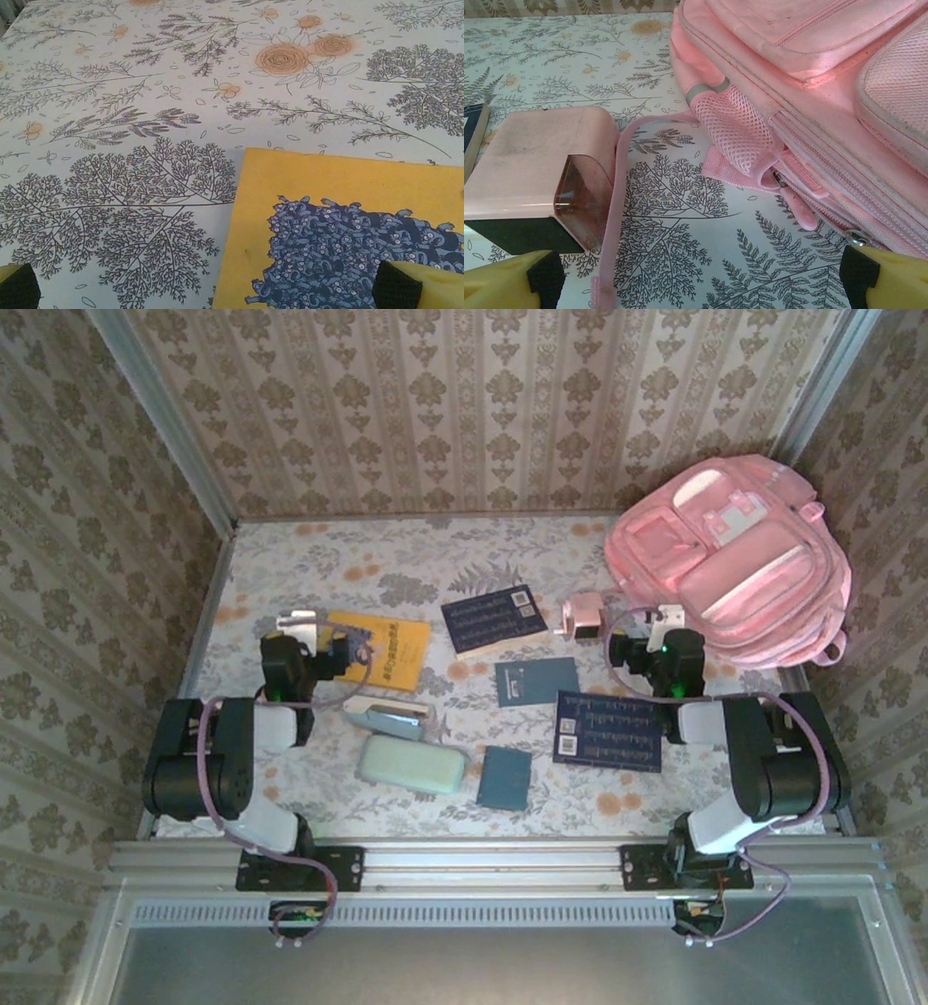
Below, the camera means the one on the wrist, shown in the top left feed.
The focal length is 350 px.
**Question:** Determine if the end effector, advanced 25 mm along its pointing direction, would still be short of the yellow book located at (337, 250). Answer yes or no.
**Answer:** Yes

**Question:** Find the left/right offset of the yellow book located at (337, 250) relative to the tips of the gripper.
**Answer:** Right by 5.9 cm

